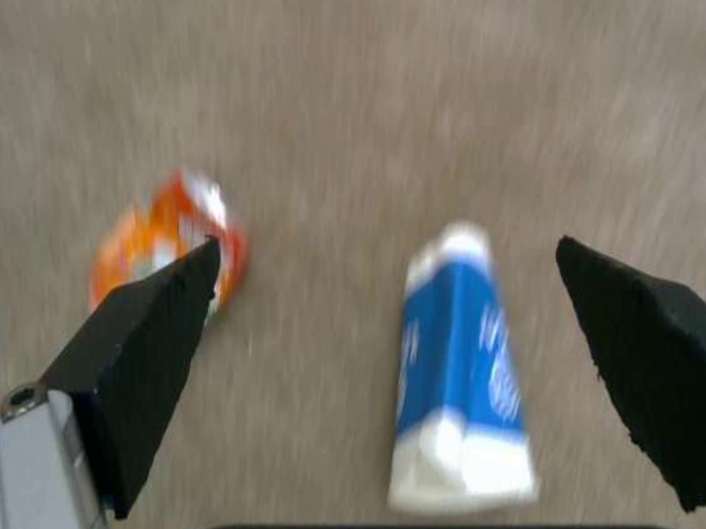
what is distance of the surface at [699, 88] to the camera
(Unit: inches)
about 14.5 inches
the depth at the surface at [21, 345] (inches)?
about 12.2 inches
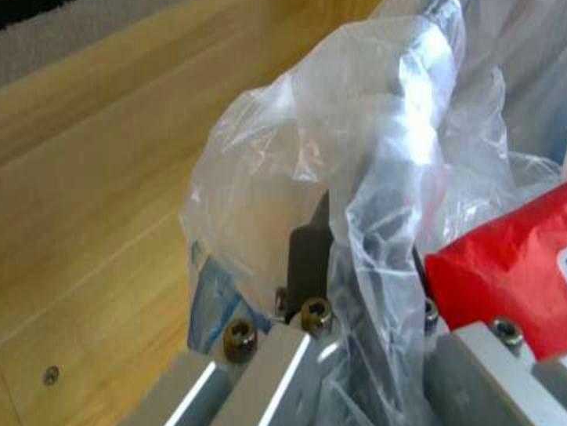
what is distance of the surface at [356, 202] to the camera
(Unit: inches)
about 4.1 inches
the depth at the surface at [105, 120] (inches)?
about 20.1 inches
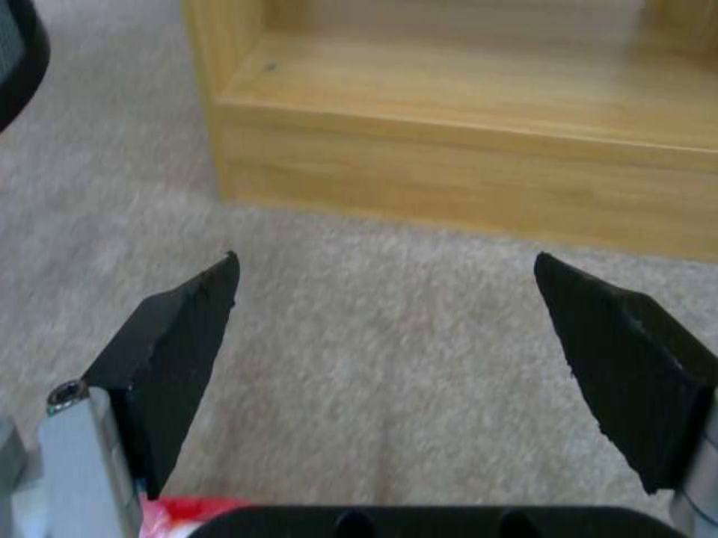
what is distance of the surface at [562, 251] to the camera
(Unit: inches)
about 14.2 inches
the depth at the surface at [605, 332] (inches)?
about 3.6 inches
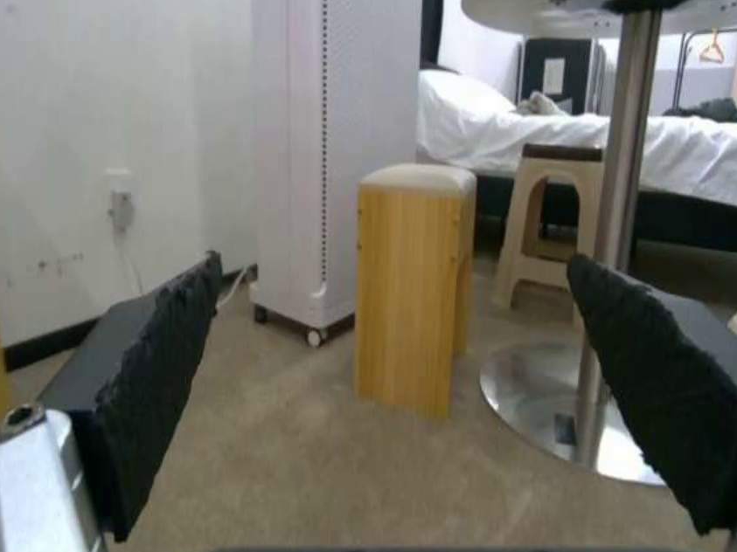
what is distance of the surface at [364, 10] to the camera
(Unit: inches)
about 46.1 inches
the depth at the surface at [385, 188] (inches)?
about 37.0 inches
